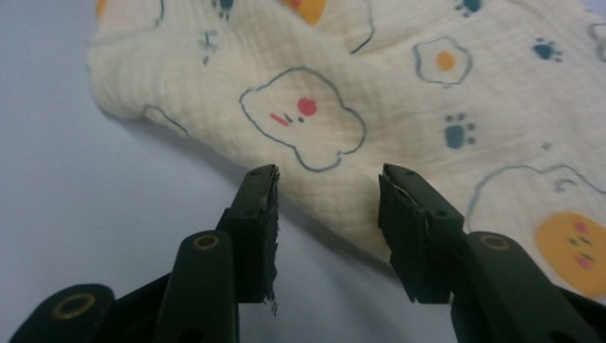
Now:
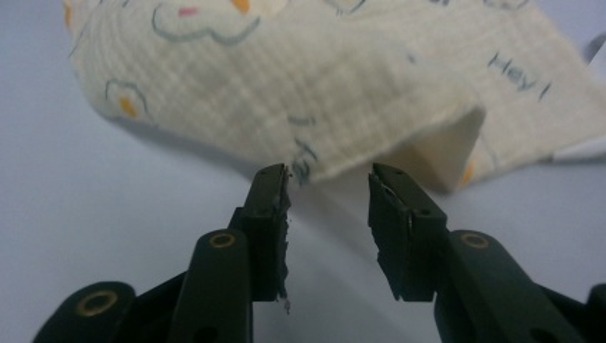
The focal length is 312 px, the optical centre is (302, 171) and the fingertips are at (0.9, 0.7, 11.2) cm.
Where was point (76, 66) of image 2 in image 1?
[94, 62]
